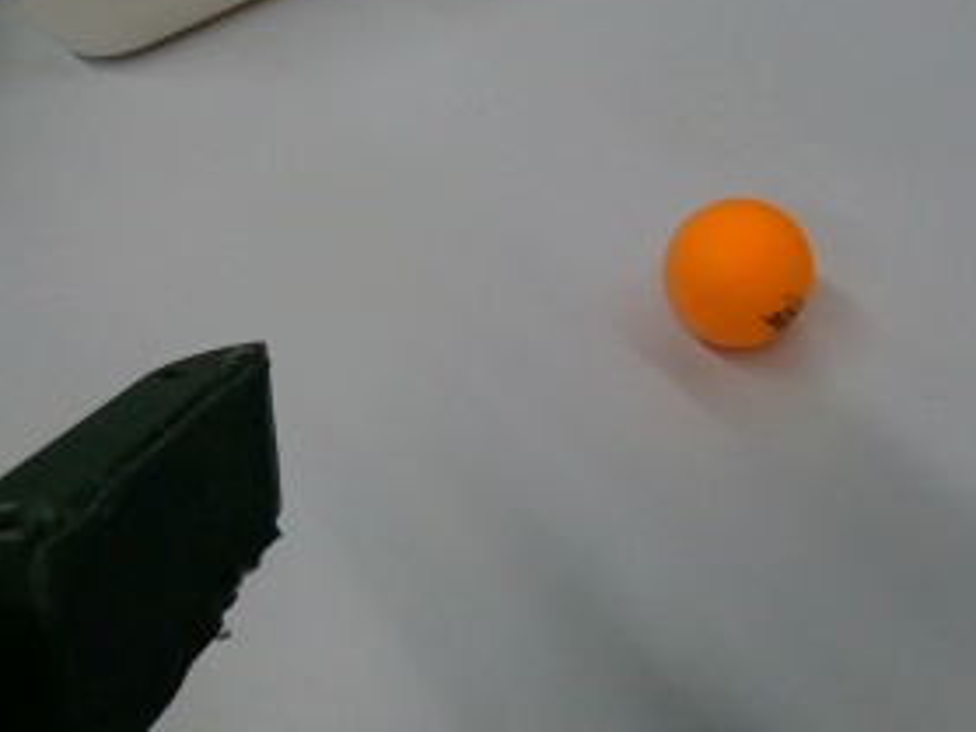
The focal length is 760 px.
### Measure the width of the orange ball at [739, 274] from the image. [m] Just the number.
0.039

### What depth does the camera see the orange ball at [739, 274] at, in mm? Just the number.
195

